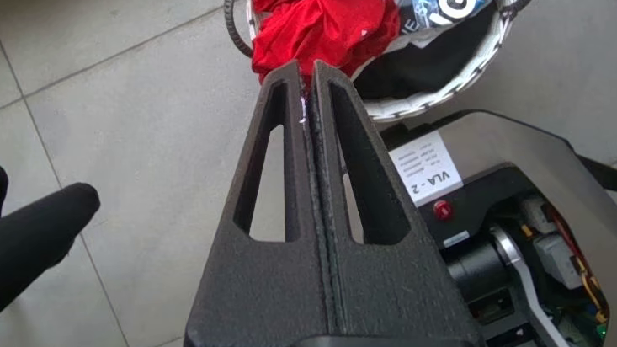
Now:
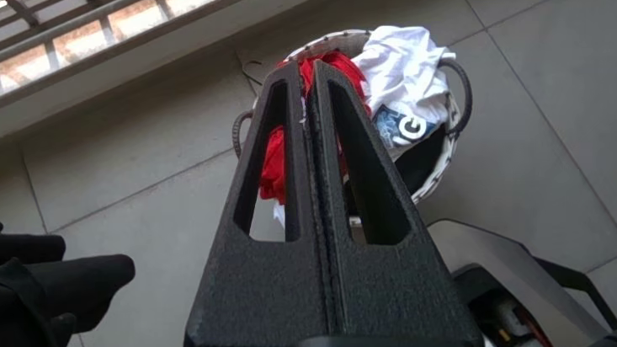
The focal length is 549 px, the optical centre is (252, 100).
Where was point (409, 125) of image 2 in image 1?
[453, 0]
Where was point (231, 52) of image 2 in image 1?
out of view
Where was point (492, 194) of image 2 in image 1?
[532, 68]
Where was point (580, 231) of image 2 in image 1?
out of view
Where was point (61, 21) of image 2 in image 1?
out of view
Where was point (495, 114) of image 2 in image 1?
out of view
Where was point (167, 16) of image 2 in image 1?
out of view
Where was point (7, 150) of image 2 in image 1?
out of view
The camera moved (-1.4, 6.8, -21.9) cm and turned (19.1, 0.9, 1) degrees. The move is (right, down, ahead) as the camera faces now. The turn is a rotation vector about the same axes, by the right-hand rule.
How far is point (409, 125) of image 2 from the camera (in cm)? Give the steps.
Same point in image 1: (453, 0)
Lens distortion: small
Corrected for the turn = (453, 0) rotated by (-19.1, -0.9, -1) degrees = (442, 181)
Disparity in y = 181 - 125 = 56 px
Pixels from centre = 181 - 100 = 81 px
Depth = (focal length * move down - pixels from centre * move ahead) / disparity = (549 * 6.8 - 81 * (-21.9)) / 56 = (3733.2 - (-1773.9)) / 56 = 5507.1 / 56 = 98.3 cm
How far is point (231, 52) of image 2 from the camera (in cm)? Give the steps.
Same point in image 1: out of view, so can't triangulate
Estimated depth ~ 149.7 cm
